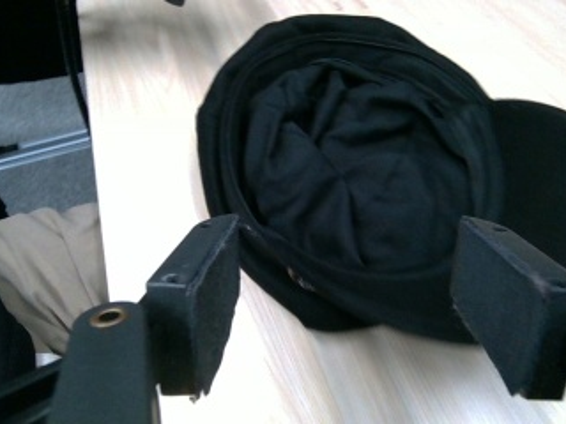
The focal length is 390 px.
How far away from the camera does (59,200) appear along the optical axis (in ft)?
3.63

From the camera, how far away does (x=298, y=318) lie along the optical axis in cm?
22.5

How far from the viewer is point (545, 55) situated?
1.109 feet

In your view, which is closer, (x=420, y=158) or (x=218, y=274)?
(x=218, y=274)

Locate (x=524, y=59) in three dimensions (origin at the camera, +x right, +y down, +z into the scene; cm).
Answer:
(22.2, -14.1, 33.7)

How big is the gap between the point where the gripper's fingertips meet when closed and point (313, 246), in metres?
0.10

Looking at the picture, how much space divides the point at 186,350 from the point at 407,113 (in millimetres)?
235

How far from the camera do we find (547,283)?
0.210 feet

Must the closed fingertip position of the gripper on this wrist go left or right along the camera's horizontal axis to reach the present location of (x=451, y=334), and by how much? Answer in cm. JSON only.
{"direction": "right", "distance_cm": 6.7}

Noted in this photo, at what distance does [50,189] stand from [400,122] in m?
1.14

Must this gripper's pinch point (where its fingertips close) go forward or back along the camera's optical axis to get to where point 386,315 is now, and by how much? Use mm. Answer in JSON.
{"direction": "forward", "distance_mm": 78}

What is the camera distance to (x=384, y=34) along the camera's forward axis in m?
0.29

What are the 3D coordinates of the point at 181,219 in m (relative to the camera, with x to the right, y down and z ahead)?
(-0.070, 0.006, 0.270)

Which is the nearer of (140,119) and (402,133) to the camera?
(402,133)

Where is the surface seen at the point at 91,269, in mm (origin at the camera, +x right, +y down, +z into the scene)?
(-175, 53, 364)

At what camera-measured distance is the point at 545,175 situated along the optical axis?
8.72 inches

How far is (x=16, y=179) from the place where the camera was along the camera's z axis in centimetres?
115.2

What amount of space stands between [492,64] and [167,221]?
31.2 cm

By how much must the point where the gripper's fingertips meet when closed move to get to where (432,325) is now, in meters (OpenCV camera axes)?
(0.058, 0.050, 0.075)

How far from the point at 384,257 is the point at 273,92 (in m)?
0.13

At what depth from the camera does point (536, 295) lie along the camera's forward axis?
65mm

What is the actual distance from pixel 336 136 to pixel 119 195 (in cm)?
16.2

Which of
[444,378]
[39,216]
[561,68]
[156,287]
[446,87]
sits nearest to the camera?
[156,287]

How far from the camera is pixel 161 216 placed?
0.27m

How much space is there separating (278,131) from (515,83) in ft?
0.75

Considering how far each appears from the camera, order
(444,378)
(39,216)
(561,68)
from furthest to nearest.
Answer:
(39,216) → (561,68) → (444,378)

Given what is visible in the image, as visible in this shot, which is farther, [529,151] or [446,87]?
[446,87]
